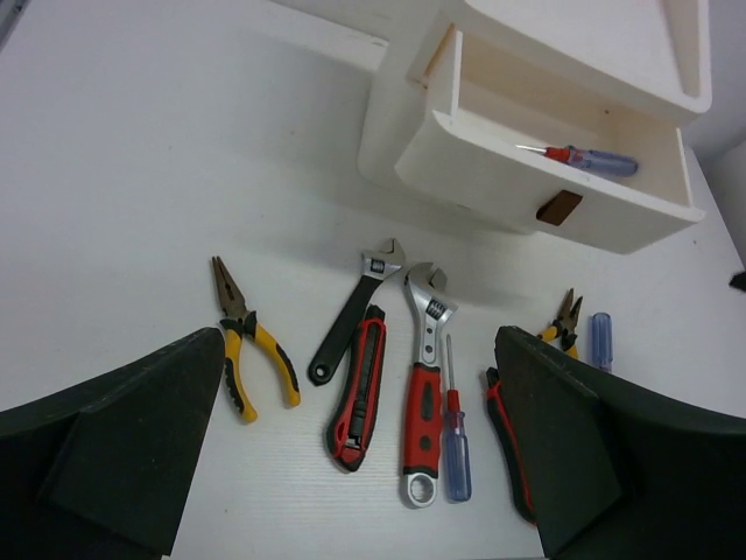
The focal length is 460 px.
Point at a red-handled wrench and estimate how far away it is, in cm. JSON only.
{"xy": [426, 280], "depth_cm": 50.6}
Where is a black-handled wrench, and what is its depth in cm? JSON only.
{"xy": [381, 263], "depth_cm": 50.0}
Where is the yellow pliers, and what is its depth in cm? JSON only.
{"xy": [239, 323], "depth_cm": 41.4}
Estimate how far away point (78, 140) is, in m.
0.451
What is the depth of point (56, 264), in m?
0.392
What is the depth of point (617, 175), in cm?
44.9
